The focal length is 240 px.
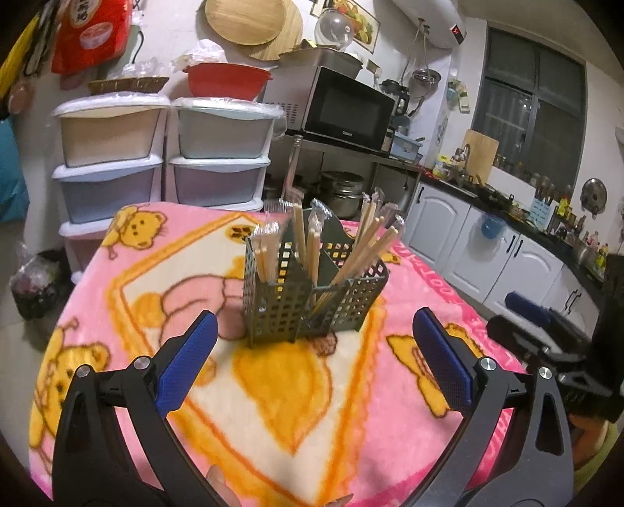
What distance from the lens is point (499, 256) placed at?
1.253m

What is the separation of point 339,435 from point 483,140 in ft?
7.489

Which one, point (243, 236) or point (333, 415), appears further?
point (243, 236)

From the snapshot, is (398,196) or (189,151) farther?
(398,196)

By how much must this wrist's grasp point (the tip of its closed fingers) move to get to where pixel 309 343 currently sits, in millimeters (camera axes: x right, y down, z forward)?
(-3, 95, 182)

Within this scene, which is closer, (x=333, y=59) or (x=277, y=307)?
(x=277, y=307)

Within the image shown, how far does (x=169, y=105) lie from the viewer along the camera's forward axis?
47.4 centimetres

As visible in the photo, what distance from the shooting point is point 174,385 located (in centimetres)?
6.4

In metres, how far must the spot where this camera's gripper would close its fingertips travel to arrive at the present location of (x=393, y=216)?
0.143

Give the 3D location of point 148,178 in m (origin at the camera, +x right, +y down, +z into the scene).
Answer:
(-0.470, -0.203, 0.553)

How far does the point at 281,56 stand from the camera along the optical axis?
79.4cm

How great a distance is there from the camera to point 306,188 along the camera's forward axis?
1.189 m

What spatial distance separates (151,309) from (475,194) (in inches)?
72.95

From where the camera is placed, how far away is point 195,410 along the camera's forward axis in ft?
0.612

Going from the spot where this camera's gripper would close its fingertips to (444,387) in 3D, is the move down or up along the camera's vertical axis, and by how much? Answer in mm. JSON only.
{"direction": "down", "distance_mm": 18}

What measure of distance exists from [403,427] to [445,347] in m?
0.233

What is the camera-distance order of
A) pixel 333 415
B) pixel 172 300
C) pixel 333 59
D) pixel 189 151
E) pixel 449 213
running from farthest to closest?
1. pixel 449 213
2. pixel 333 59
3. pixel 189 151
4. pixel 172 300
5. pixel 333 415

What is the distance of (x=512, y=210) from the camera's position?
123.1 centimetres

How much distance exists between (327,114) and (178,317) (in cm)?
79.2

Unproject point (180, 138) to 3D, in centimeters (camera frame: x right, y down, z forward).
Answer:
(-37.1, -31.2, 55.5)

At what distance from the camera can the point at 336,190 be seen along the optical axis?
110.6 cm

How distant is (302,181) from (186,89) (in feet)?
2.549

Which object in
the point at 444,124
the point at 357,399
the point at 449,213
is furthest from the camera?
the point at 444,124

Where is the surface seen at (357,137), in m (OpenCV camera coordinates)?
(0.185, -0.447, 0.881)

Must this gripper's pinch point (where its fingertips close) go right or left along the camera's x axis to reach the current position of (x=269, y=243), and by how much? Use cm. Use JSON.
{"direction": "left", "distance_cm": 3.2}

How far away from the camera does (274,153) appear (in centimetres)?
112.7

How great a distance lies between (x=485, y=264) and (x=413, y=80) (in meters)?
1.563
